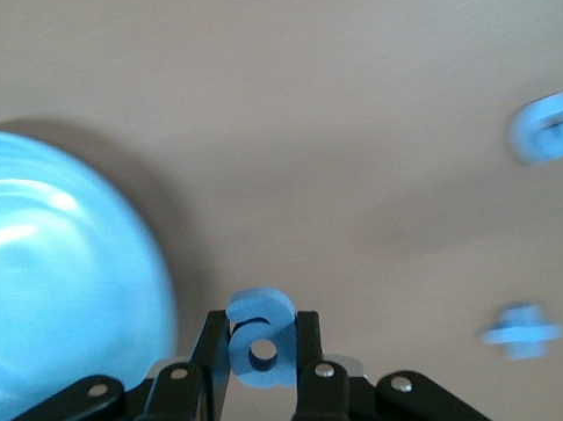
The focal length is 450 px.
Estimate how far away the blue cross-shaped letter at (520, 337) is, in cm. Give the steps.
Real size ≈ 2.9 cm
Edges: (507, 352), (542, 313)
Apparent size = √((542 - 507)² + (352 - 313)²) = 52 px
Distance = focal length · real size / apparent size = 450 · 2.9 / 52 = 25.1 cm
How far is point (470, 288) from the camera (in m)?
0.243
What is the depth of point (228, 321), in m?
0.151
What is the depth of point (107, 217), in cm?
24.5
